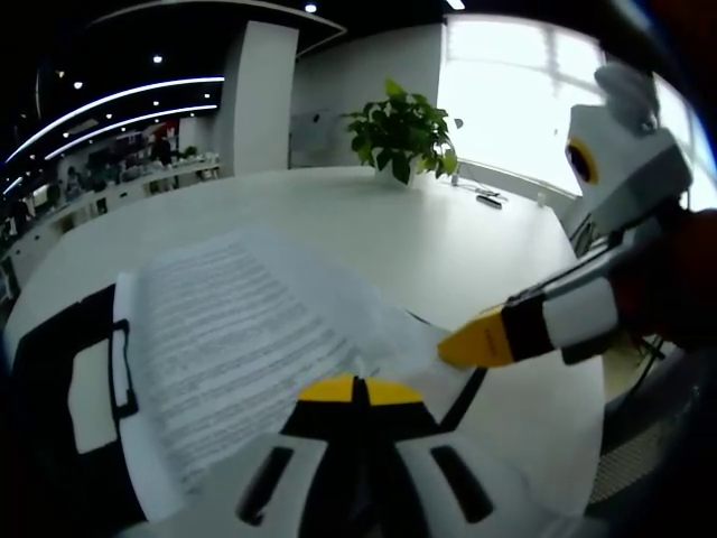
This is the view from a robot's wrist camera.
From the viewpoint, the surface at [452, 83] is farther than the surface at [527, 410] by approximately 1.61 meters.
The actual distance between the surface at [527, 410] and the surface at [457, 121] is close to 0.84 meters.
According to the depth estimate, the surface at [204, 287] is 0.17 meters from the camera.
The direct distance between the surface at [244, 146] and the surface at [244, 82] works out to 0.79 meters.
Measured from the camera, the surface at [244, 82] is 1.75 meters away.
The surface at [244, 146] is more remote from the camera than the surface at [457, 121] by 1.51 meters.
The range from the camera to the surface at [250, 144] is 2.20 meters.
